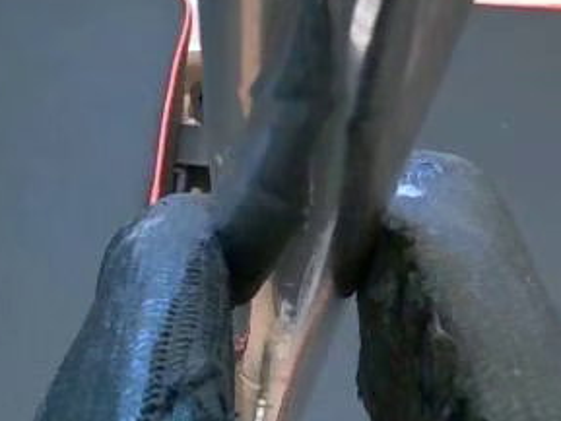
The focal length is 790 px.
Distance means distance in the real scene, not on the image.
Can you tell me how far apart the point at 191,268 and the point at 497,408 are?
0.029 m

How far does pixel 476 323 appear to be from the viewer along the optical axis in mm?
68

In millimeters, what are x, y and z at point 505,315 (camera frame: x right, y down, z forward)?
(19, 9, 69)

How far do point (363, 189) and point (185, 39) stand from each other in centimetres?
28.6

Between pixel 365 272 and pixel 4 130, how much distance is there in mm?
249

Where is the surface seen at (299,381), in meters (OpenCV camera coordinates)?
(0.002, 0.023, 0.109)

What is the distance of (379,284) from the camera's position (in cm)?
8.2

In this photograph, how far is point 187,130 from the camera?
0.333 meters

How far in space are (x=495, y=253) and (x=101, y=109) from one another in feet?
0.859

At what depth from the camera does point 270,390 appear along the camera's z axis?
0.106m

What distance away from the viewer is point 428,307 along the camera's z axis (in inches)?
2.80

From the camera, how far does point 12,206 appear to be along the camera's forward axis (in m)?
0.287

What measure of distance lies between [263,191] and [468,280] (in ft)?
0.065

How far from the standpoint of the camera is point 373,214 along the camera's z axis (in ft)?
0.253

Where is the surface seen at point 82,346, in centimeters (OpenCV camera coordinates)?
(-1.8, 1.2, 7.0)

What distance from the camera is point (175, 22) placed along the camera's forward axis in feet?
1.133

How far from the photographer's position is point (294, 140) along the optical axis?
0.067m

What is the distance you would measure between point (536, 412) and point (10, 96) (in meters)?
0.286
